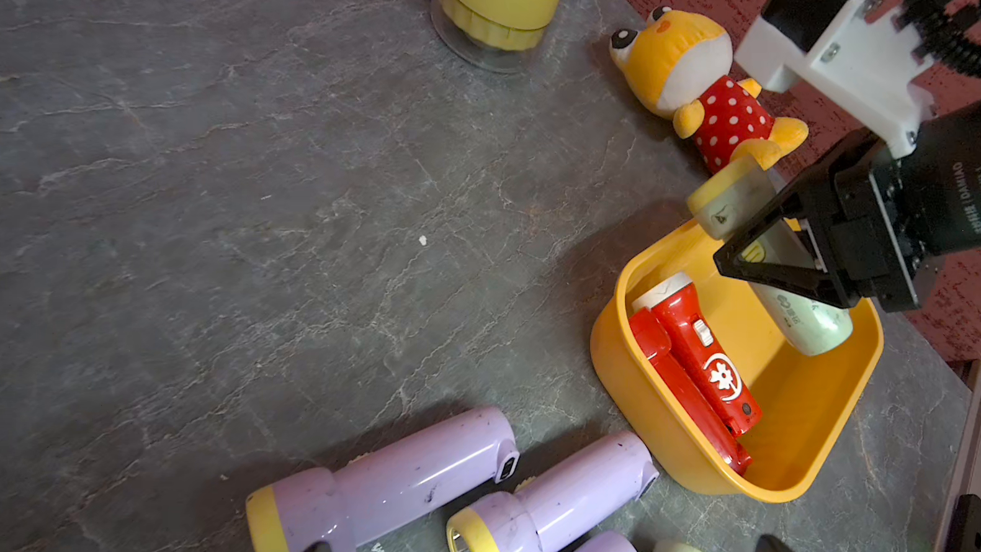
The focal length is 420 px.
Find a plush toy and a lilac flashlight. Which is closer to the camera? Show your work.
Plush toy: pixel (674, 57), depth ≈ 40.8 cm
Lilac flashlight: pixel (509, 531), depth ≈ 19.4 cm
Comparison: 19.4 < 40.8
Closer to the camera: lilac flashlight
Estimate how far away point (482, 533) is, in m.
0.191
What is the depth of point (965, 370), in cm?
51.6
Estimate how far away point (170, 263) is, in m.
0.231
